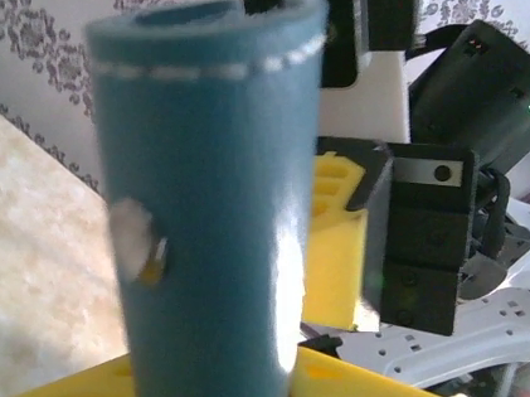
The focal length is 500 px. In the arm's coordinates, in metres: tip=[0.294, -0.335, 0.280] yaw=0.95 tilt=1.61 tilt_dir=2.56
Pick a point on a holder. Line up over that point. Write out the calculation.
Holder: at (208, 235)
Spot straight below the gripper: below the picture
Offset right in the picture ~ -0.034 m
Offset up in the picture ~ -0.032 m (measured parallel to the ground, though from here the point appears above the landing spot)
Picture right, in the arm's axes = (cos(yaw), sin(yaw)) = (cos(0.95), sin(0.95)) = (0.582, 0.813)
Picture up, in the arm's axes = (-sin(yaw), cos(yaw)) = (-0.813, 0.582)
Move = offset right * picture right + offset up * picture up = -0.034 * (0.582, 0.813) + (-0.032) * (-0.813, 0.582) = (0.006, -0.046) m
Goal = tip + move = (0.294, -0.335) + (0.006, -0.046) = (0.300, -0.381) m
Length of the move = sqrt(0.006**2 + (-0.046)**2) = 0.046 m
Lined up already (within 0.02 m)? 0.046 >= 0.02, so no
